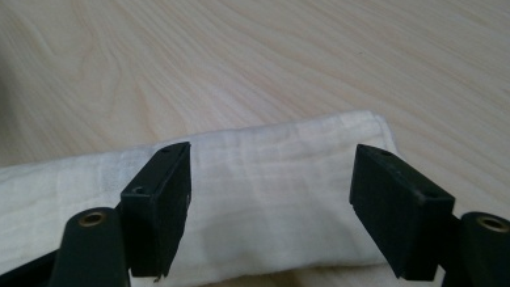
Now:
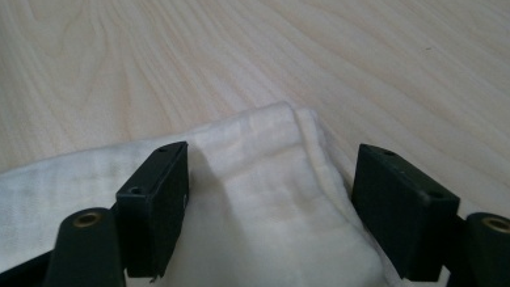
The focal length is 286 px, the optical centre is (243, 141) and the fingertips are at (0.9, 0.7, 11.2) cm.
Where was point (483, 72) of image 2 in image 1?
[398, 66]
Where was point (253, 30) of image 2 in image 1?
[234, 50]
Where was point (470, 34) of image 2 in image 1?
[386, 42]
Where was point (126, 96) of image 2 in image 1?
[144, 105]
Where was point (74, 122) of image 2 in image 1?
[105, 128]
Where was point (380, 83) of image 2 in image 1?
[331, 78]
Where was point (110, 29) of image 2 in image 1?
[121, 57]
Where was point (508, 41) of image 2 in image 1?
[411, 44]
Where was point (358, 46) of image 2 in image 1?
[312, 55]
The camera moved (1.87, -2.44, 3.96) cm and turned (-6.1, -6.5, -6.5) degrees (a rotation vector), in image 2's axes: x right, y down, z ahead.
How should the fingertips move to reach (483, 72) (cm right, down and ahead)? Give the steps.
In image 1: (398, 66)
Lens distortion: small
Corrected for the turn = (398, 66) rotated by (6.1, 6.5, 6.5) degrees = (459, 48)
Parallax in x = 459 − 483 = -24 px
Pixels from centre = 459 − 243 = 216 px
Depth = (focal length × move right − pixels from centre × move ahead) / parallax = (286 × 1.87 − 216 × 3.96) / (-24) = (534.82 − 855.36) / (-24) = -320.54 / (-24) = 13.4 cm
Right of the camera = (x − centre x) × depth / focal length = (483 − 243) × 13.4 / 286 = 11.2 cm
Down from the camera = (y − centre y) × depth / focal length = (72 − 141) × 13.4 / 286 = -3.2 cm
Offset = (right, down, depth) − fingertips = (11.2, -3.2, 13.4) − (0.9, 0.7, 11.2) = (10.3, -3.9, 2.2) cm
If I closed now, would that point be between the fingertips? no
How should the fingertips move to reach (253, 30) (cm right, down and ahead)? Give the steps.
In image 1: (234, 50)
Lens distortion: small
Corrected for the turn = (234, 50) rotated by (6.1, 6.5, 6.5) degrees = (279, 16)
Parallax in x = 279 − 253 = 26 px
Pixels from centre = 279 − 243 = 36 px
Depth = (focal length × move right − pixels from centre × move ahead) / parallax = (286 × 1.87 − 36 × 3.96) / 26 = (534.82 − 142.56) / 26 = 392.26 / 26 = 15.1 cm
Right of the camera = (x − centre x) × depth / focal length = (253 − 243) × 15.1 / 286 = 0.5 cm
Down from the camera = (y − centre y) × depth / focal length = (30 − 141) × 15.1 / 286 = -5.9 cm
Offset = (right, down, depth) − fingertips = (0.5, -5.9, 15.1) − (0.9, 0.7, 11.2) = (-0.4, -6.6, 3.9) cm
If I closed now, would that point be between the fingertips? no
